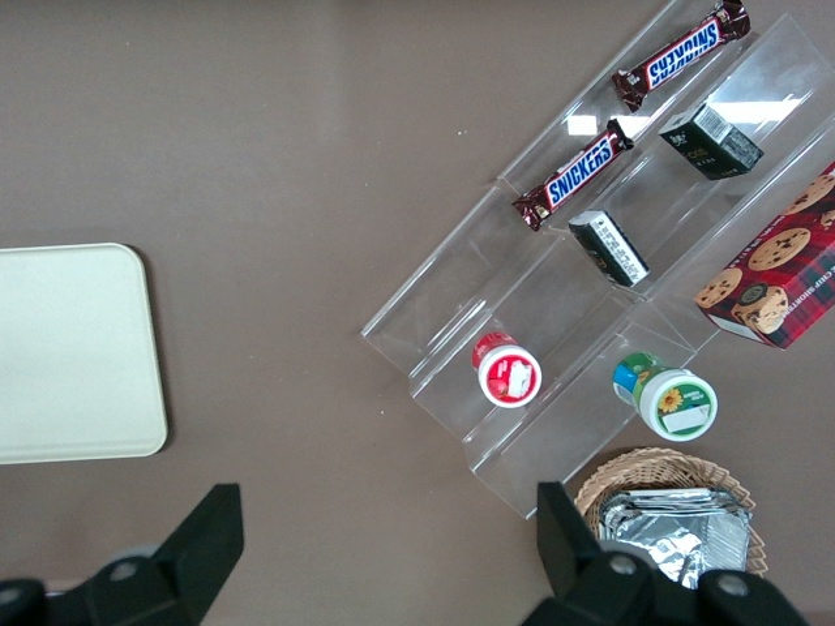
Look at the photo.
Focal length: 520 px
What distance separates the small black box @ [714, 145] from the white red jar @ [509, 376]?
264 mm
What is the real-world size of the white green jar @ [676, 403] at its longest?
82 mm
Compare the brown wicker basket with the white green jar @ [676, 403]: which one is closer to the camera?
The white green jar
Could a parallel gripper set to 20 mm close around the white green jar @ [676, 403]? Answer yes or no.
No
